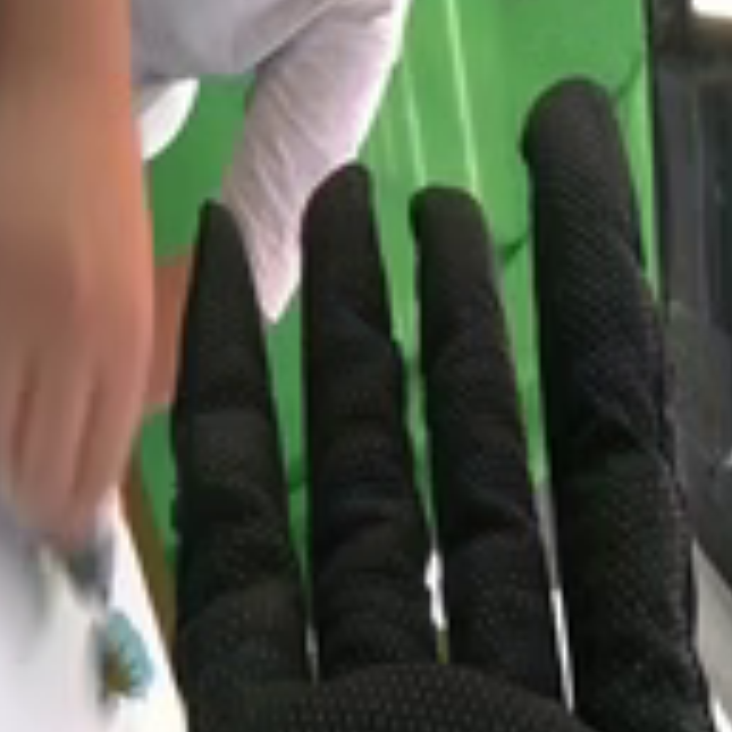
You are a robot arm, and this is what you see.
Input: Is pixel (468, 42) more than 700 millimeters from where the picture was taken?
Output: Yes
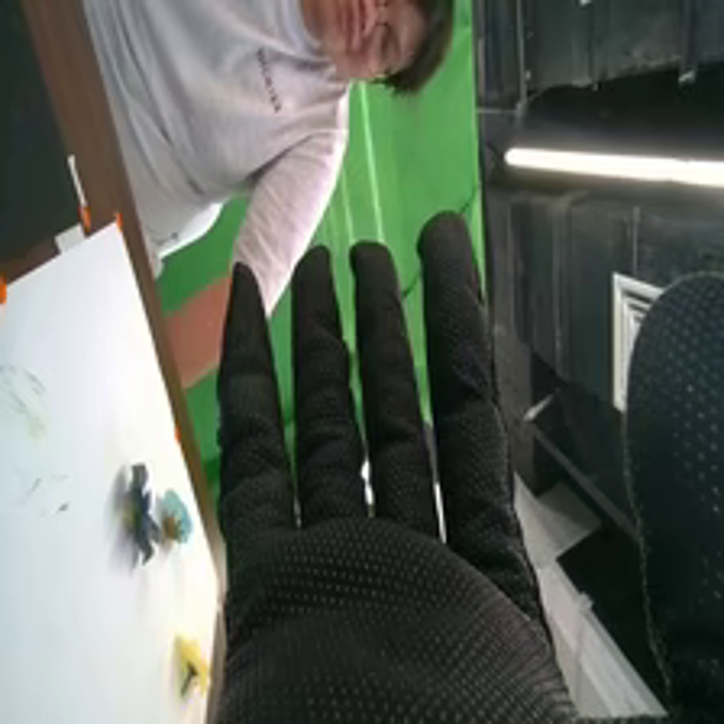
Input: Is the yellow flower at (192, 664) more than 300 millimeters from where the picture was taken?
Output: Yes
